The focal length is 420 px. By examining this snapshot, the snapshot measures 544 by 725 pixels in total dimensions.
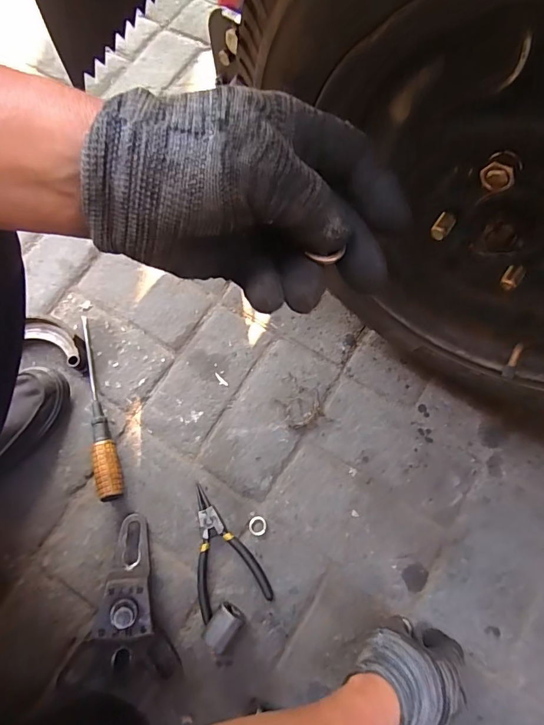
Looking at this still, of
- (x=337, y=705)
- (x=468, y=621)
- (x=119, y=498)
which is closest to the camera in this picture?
(x=337, y=705)

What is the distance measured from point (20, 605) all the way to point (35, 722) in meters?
0.122

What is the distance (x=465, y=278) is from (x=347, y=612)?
1.224 ft

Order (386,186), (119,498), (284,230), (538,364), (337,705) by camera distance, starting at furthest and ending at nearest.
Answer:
1. (119,498)
2. (538,364)
3. (337,705)
4. (386,186)
5. (284,230)

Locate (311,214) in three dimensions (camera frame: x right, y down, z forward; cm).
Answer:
(1.6, -6.1, 17.4)

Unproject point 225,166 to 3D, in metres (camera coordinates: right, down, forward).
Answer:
(-0.017, -0.071, 0.152)

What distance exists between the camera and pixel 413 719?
33.9 centimetres

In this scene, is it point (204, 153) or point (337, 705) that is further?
point (337, 705)

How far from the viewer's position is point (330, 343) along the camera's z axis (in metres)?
0.562

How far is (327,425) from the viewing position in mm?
524

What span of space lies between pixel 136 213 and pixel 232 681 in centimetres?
48.7

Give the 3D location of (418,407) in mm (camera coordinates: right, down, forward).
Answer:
(185, 57, 532)

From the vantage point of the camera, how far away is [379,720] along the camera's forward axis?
0.318 meters

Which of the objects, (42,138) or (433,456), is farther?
(433,456)

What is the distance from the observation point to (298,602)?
1.543 ft

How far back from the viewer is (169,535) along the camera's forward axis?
0.493m

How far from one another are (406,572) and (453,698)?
124 millimetres

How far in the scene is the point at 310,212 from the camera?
0.173 meters

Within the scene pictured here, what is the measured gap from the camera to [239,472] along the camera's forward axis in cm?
51.5

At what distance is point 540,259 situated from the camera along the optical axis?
12.61 inches

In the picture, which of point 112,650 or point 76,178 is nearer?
point 76,178

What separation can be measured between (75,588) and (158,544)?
105 millimetres

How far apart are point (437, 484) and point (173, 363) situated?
36.4 centimetres
